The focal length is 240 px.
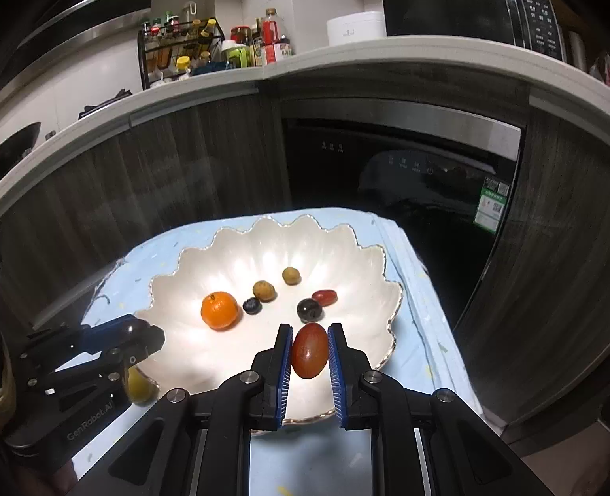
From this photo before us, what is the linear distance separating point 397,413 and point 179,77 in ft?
3.350

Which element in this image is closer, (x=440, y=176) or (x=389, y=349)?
(x=389, y=349)

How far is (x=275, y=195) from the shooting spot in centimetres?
79.2

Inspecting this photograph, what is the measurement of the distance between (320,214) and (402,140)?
0.215m

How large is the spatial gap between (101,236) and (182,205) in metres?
0.251

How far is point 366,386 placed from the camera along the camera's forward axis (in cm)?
6.7

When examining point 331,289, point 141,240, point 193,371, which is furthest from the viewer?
point 141,240

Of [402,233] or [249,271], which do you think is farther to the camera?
[402,233]

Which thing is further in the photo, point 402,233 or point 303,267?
point 402,233

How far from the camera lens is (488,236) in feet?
1.047

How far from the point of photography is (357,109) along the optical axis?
0.424 meters

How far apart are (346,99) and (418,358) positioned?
471 mm

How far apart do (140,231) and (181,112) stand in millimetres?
331

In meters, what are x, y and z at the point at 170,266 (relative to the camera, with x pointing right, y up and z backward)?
(-0.244, -0.031, -0.396)

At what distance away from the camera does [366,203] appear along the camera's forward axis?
534 mm

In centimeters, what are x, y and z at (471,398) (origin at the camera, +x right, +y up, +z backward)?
(16.2, -14.2, -16.0)

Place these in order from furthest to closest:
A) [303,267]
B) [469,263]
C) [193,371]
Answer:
[469,263]
[303,267]
[193,371]

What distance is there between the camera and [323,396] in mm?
177

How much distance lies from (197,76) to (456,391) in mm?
751

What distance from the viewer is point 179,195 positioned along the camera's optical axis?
1.940 ft

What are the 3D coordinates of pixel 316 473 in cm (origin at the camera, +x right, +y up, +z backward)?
(0.9, -18.6, -13.7)

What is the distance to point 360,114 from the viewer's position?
42.4cm

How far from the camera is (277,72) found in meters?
0.506
